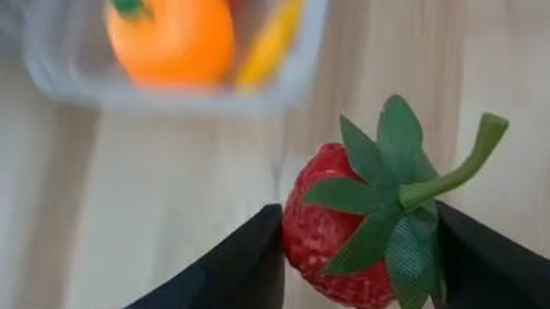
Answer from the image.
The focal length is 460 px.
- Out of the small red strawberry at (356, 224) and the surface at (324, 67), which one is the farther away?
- The surface at (324, 67)
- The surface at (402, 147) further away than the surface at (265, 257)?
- Yes
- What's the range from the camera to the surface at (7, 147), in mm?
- About 255 millimeters
